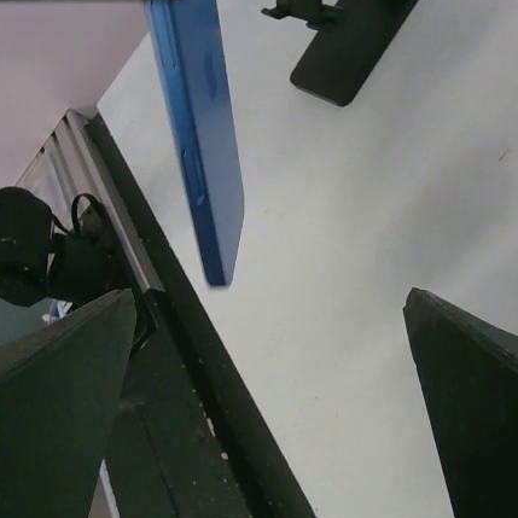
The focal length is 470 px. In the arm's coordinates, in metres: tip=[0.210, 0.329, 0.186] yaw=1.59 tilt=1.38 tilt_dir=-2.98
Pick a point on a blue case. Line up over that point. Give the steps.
Blue case: at (185, 23)
Going straight down, the gripper lands at: (442, 374)
Error right in the image ≈ 0.006 m (as if seen from straight overhead; perspective puts the point's pixel left of the landing spot)
Error up in the image ≈ 0.072 m
Image right, in the arm's axes = (cos(yaw), sin(yaw)) = (cos(1.59), sin(1.59)) = (-0.019, 1.000)
Image up, in the arm's axes = (-sin(yaw), cos(yaw)) = (-1.000, -0.019)
Move = error right * image right + error up * image up = 0.006 * (-0.019, 1.000) + 0.072 * (-1.000, -0.019) = (-0.072, 0.005) m
Target = tip + move = (0.210, 0.329) + (-0.072, 0.005) = (0.138, 0.334) m
Length of the move = sqrt((-0.072)^2 + 0.005^2) = 0.072 m
Lined up before the move (within 0.02 m)? 0.072 >= 0.02, so no
